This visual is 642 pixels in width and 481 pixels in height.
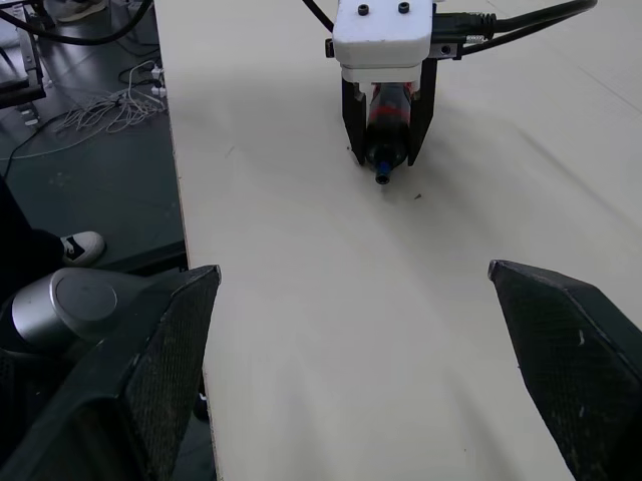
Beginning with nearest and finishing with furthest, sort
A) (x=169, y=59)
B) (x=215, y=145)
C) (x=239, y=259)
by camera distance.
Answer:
(x=239, y=259) < (x=215, y=145) < (x=169, y=59)

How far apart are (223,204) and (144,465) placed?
0.769 ft

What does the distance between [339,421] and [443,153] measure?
210mm

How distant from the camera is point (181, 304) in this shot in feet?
0.250

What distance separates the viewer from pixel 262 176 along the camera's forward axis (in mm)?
298

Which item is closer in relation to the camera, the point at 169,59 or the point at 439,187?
the point at 439,187

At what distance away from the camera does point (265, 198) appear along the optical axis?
0.285m

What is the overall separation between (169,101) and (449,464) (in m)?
0.357

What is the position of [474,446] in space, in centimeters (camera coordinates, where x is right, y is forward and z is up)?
(7.0, 17.9, -9.2)

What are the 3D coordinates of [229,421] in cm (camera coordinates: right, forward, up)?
(-4.5, 19.4, -8.8)

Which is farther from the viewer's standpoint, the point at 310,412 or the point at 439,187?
the point at 439,187

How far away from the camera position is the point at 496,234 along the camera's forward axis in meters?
0.257

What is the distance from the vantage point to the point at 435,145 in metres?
0.310

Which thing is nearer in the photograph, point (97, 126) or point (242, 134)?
point (242, 134)

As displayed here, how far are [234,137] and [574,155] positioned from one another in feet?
0.873

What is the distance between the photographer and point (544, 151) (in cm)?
30.4

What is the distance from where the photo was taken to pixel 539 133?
316mm

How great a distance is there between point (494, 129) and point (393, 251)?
0.150 meters

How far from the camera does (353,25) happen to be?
0.197m

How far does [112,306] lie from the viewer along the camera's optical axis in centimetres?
40.3

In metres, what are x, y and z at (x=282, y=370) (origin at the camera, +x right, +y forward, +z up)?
(-0.020, 0.208, -0.067)

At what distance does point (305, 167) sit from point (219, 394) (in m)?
0.172

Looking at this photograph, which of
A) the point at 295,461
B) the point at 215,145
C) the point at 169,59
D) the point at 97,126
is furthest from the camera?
the point at 97,126
